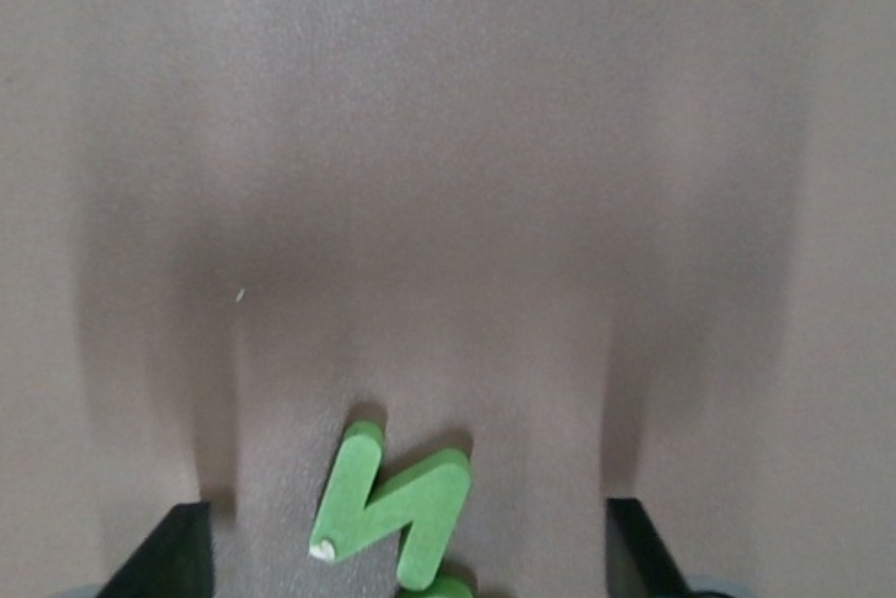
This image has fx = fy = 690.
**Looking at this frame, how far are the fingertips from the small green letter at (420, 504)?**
~1.7 centimeters

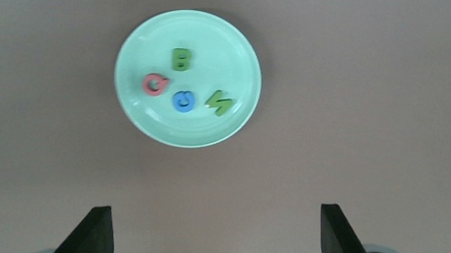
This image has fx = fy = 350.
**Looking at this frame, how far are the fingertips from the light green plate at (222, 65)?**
~34.5 centimeters

